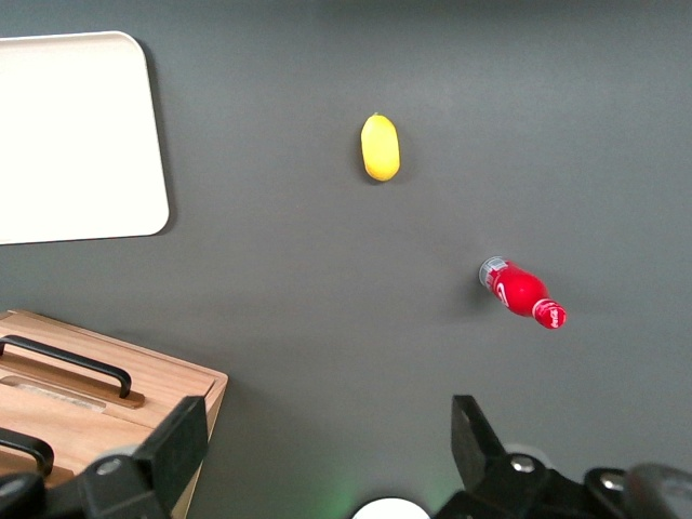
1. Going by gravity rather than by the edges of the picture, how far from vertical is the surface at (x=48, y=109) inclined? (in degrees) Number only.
90
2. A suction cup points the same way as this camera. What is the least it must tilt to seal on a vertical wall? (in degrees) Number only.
78
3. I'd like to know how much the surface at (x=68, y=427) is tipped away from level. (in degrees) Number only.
88
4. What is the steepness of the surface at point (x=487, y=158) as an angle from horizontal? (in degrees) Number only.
0
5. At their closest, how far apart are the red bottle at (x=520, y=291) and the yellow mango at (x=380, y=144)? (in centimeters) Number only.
18.0
